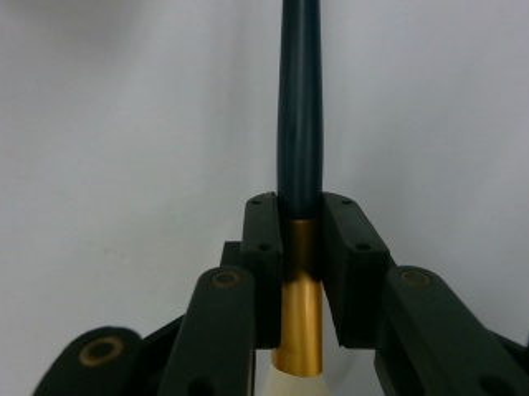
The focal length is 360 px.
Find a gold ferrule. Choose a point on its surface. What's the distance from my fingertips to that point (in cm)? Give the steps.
Where the fingertips would meet: pixel (299, 222), depth ≈ 11.4 cm
Gold ferrule: pixel (296, 357), depth ≈ 9.3 cm
Ahead = object depth - fingertip depth = 9.3 - 11.4 = -2.1 cm
Right of the fingertips ≈ -0.2 cm
Down from the fingertips ≈ 3.4 cm
Total distance = sqrt(ahead^2 + right^2 + down^2) = sqrt((-2.1)^2 + (-0.2)^2 + 3.4^2) = 4.0 cm
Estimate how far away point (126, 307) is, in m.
0.136
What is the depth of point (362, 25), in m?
0.126
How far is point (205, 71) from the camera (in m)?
0.126
